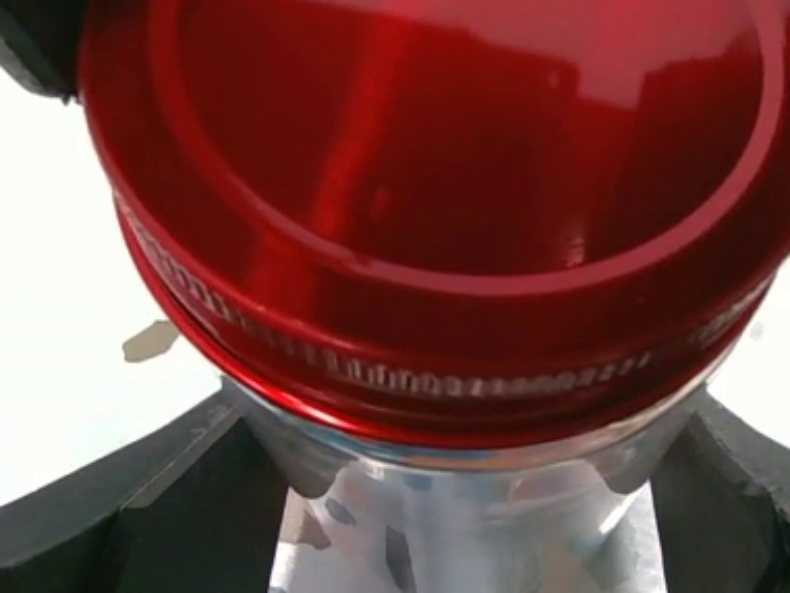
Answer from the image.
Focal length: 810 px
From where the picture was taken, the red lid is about 2.5 in away.
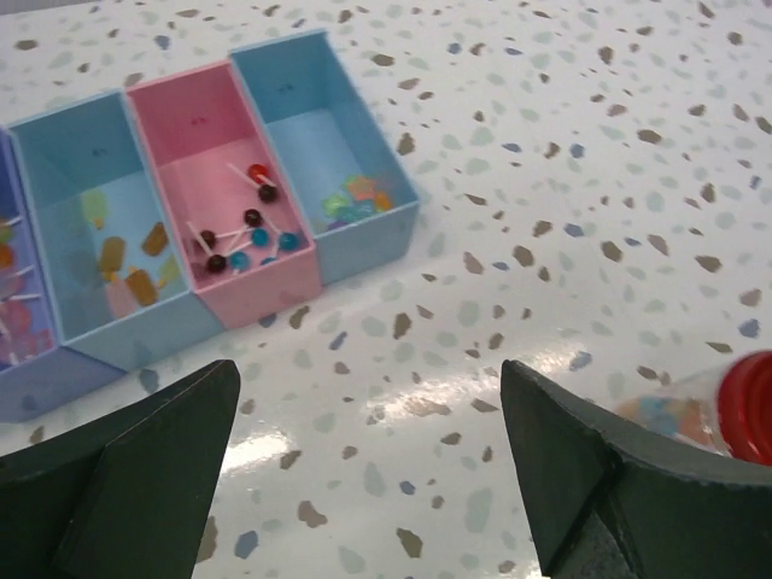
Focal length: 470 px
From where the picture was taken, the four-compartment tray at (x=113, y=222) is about 14.1 in away.
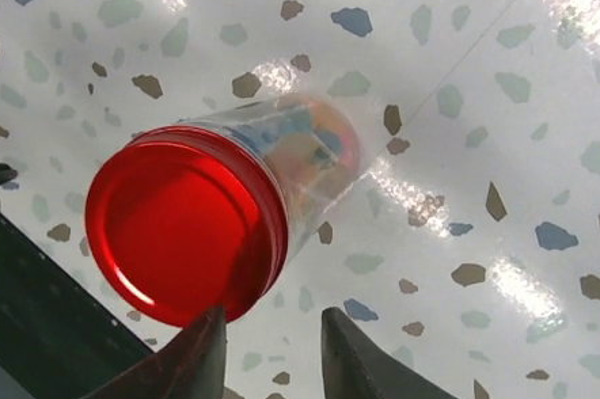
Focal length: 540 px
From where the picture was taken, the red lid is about 6.1 in away.
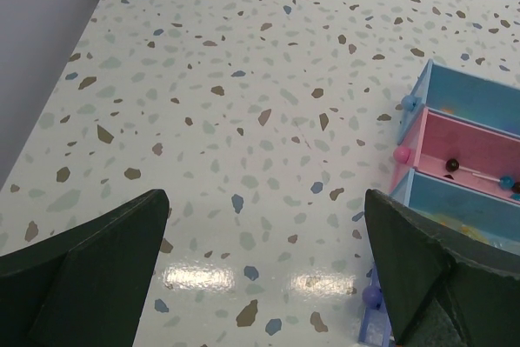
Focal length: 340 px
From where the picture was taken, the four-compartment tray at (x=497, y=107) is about 15.8 in away.
